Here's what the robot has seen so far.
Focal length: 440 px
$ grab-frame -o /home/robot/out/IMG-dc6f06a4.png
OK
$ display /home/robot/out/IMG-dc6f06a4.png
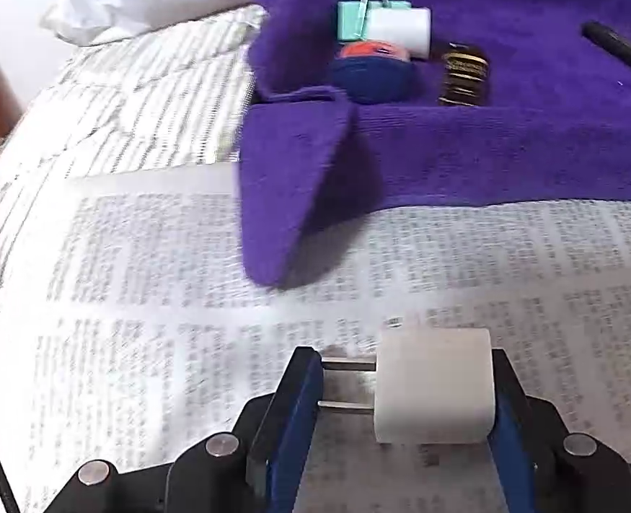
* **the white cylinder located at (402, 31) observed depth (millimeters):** 201
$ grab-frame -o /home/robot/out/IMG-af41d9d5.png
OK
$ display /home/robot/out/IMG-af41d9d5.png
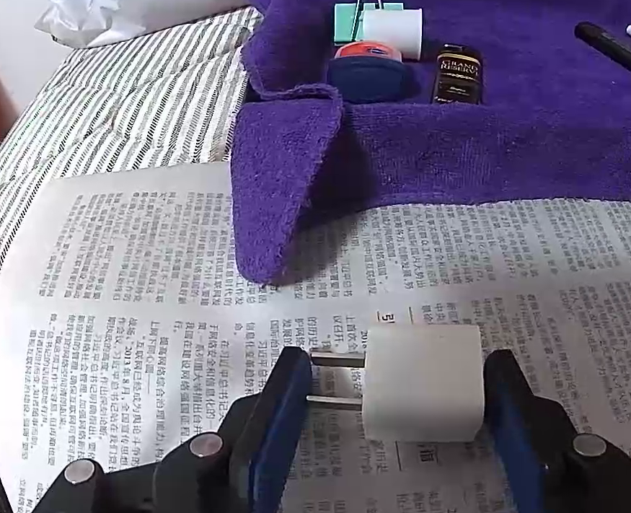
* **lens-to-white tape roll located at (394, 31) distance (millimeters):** 204
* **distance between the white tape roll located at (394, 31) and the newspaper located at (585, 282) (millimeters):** 154
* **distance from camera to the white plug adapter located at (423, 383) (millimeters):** 95
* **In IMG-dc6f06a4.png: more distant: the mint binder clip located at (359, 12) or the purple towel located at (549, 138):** mint binder clip
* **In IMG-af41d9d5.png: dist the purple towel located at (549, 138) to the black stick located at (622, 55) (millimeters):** 159
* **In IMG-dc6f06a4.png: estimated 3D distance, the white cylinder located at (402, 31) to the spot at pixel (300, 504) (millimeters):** 209
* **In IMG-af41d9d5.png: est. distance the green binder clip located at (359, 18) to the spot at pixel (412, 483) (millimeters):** 218
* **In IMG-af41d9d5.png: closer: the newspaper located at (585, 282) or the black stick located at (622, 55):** newspaper
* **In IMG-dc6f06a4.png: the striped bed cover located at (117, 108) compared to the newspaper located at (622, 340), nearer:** newspaper
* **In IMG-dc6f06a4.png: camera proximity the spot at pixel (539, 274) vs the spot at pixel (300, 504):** spot at pixel (300, 504)
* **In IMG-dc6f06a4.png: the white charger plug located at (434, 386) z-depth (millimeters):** 94
